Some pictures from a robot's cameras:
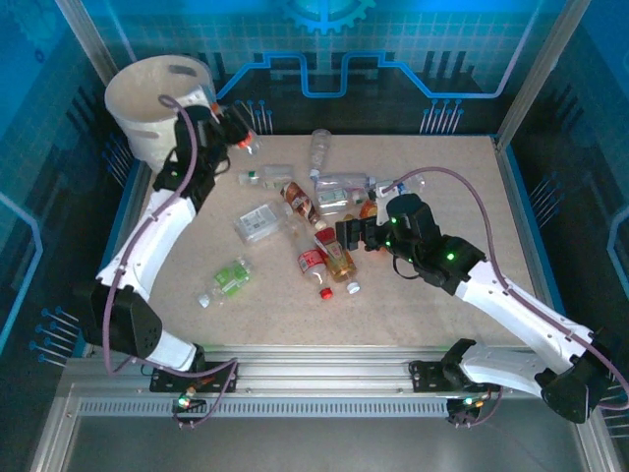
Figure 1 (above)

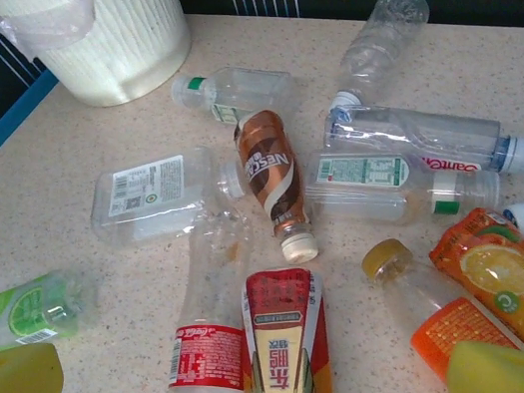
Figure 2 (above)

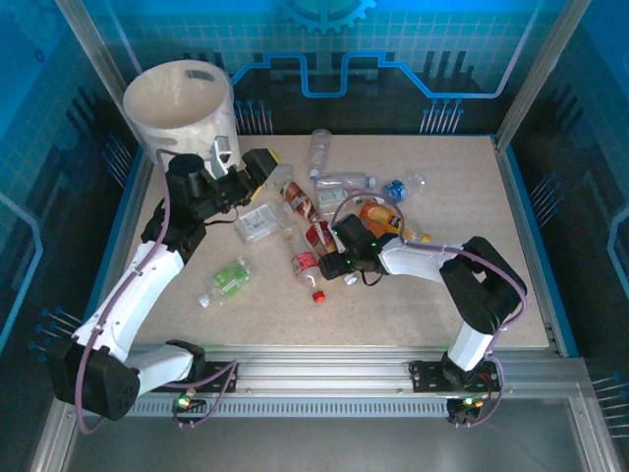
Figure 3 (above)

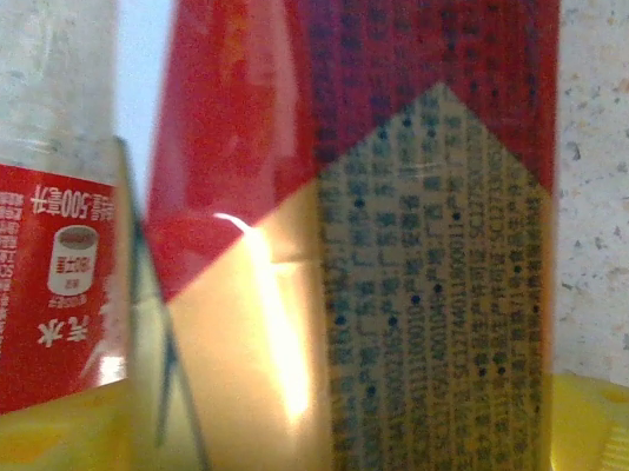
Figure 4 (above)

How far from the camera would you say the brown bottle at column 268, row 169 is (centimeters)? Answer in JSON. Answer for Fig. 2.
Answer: {"value_cm": 38.1}
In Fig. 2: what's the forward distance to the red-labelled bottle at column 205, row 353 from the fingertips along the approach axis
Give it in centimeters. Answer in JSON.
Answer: {"value_cm": 15.0}
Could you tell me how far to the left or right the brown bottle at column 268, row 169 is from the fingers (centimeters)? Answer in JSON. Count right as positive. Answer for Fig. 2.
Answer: {"right_cm": 1.9}
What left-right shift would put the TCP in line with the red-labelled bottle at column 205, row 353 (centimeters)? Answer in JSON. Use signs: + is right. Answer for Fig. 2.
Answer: {"right_cm": -3.4}
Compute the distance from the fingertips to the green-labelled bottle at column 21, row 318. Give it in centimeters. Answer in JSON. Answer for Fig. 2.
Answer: {"value_cm": 35.1}
